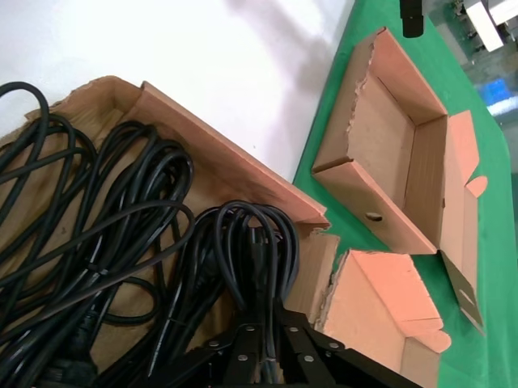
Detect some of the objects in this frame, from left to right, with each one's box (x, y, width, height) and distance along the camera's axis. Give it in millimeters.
1. cardboard box: [6, 77, 323, 293], 258 mm
2. cardboard box: [294, 251, 157, 137], 328 mm
3. cardboard box: [313, 28, 174, 302], 456 mm

